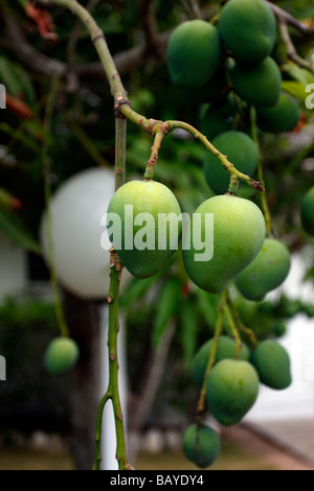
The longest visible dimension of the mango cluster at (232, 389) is sixteen centimetres.
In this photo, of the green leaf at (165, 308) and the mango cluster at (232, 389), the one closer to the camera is the mango cluster.
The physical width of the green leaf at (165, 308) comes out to four centimetres.
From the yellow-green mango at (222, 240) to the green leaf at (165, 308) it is eighty-eight centimetres.
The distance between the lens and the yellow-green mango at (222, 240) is eighty centimetres.
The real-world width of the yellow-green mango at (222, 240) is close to nine centimetres.
